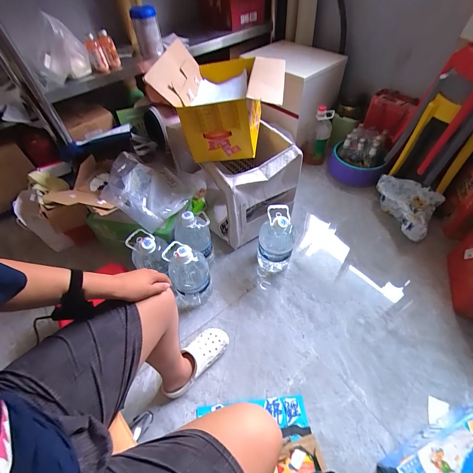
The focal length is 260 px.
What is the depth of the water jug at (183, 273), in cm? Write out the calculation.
Edge pixels: (176, 240), (198, 305)
Actual size ~ 28.0 cm
Apparent size = sqrt((198 - 176)**2 + (305 - 240)**2) = 69 px
Distance from the camera = focal length * actual size / apparent size = 260 * 28.0 / 69 = 105.5 cm
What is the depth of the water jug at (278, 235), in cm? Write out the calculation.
Edge pixels: (284, 204), (271, 273)
Actual size ~ 30.9 cm
Apparent size = sqrt((284 - 271)**2 + (273 - 204)**2) = 70 px
Distance from the camera = focal length * actual size / apparent size = 260 * 30.9 / 70 = 114.8 cm
